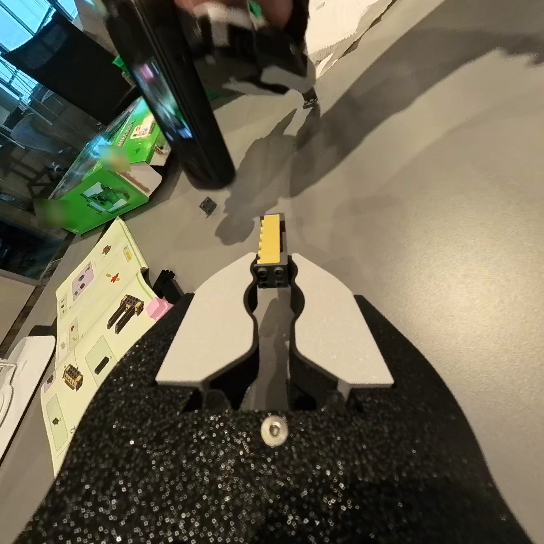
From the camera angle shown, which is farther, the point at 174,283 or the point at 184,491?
the point at 174,283

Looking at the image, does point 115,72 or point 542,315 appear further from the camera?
point 115,72

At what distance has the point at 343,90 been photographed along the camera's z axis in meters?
0.24

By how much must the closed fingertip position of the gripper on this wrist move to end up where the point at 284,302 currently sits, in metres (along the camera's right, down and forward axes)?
(0.009, 0.032, 0.026)

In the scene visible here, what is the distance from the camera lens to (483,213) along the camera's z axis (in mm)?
129

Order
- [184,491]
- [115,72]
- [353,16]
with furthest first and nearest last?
[115,72] → [353,16] → [184,491]

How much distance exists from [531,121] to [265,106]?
287 mm

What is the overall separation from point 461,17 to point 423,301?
0.884ft

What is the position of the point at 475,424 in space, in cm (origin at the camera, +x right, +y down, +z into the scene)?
(8.6, 6.4, 9.6)

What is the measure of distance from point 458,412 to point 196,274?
0.726ft

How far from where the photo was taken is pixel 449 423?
0.06 meters

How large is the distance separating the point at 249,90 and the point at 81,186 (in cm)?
31.5

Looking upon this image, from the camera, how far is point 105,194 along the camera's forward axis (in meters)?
0.37

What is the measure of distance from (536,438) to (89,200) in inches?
21.46

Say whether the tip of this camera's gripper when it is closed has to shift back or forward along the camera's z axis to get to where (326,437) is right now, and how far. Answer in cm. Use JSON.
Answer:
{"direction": "back", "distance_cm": 9.5}

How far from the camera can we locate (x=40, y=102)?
3.17 m

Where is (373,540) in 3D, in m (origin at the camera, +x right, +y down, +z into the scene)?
(0.016, 0.043, 0.037)

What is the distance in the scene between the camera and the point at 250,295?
0.10 metres

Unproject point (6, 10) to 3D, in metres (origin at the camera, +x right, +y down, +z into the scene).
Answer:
(-3.592, -3.534, 3.086)

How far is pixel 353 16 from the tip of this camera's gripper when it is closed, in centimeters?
32.1

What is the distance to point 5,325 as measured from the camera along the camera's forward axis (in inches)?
104.00

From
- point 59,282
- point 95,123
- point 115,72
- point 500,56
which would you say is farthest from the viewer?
point 95,123

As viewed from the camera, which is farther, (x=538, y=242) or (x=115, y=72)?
(x=115, y=72)

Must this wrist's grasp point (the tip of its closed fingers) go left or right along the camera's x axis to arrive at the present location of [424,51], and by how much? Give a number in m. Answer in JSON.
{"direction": "right", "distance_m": 0.139}

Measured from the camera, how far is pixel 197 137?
0.16 metres

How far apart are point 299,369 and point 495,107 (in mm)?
214

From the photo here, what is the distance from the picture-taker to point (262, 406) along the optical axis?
0.475 ft
